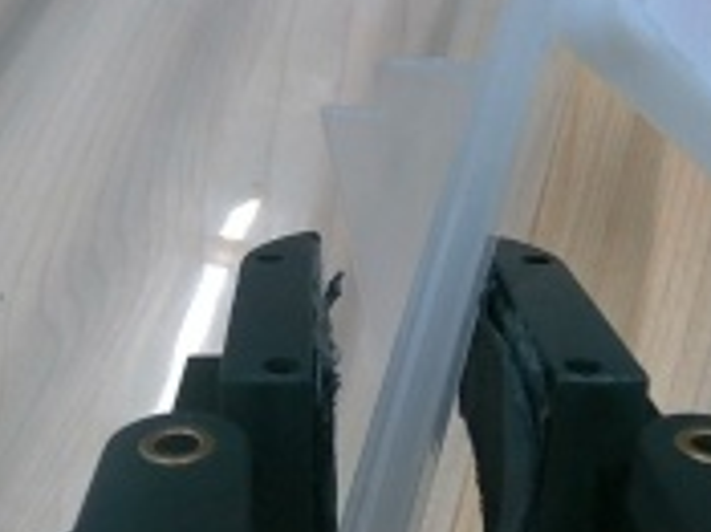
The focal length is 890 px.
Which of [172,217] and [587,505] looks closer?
[587,505]

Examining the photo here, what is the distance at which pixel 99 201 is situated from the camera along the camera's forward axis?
0.220 metres

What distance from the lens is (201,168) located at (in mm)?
222

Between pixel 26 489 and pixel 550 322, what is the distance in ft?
0.439

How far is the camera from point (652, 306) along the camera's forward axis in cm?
18.7

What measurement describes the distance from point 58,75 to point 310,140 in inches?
3.08

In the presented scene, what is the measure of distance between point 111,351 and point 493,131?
12.0 centimetres

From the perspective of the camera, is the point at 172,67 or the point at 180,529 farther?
the point at 172,67

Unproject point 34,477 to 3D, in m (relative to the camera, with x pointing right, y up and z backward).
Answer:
(-0.068, -0.044, -0.181)

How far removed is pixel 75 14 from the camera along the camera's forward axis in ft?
0.855

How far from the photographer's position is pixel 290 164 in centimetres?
22.0

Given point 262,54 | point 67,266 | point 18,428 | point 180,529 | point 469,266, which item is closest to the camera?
point 180,529

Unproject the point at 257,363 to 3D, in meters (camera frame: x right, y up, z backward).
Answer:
(-0.009, -0.009, -0.082)

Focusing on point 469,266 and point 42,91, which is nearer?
point 469,266

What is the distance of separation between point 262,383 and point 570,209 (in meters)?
0.137

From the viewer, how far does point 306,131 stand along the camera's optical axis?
0.225 metres

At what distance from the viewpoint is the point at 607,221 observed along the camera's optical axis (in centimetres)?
19.9

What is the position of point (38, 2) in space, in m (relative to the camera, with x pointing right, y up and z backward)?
(-0.095, 0.078, -0.266)

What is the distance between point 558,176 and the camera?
0.682 ft

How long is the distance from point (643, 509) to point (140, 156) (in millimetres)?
180

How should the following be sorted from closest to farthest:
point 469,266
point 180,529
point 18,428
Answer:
point 180,529 → point 469,266 → point 18,428

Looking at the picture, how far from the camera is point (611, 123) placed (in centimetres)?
21.4

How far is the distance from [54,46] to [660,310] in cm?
17.9
